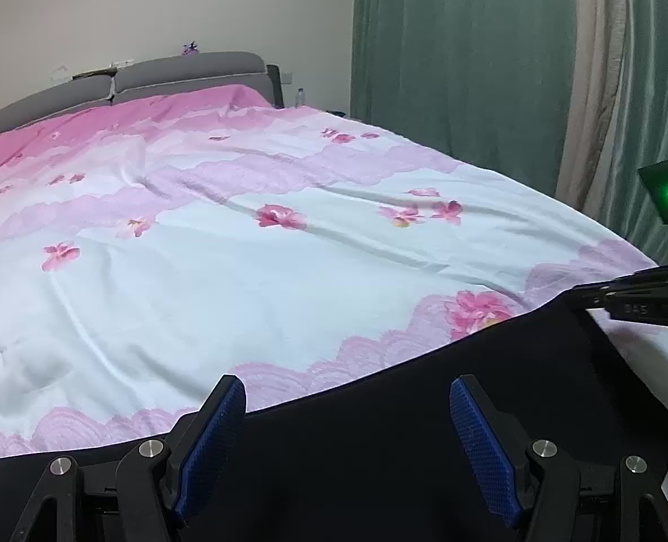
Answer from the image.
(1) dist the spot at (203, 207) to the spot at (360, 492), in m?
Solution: 0.350 m
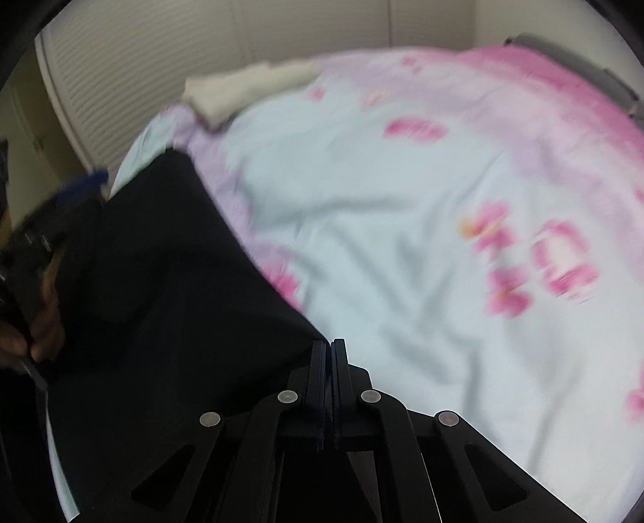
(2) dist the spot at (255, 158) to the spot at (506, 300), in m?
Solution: 0.307 m
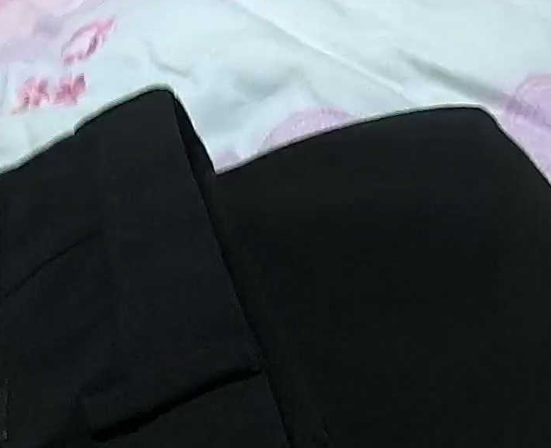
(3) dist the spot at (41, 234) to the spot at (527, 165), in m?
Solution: 0.205 m
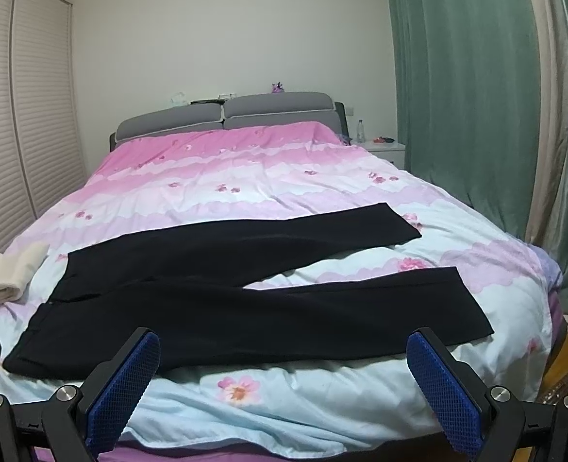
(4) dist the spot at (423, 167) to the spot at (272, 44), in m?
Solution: 1.638 m
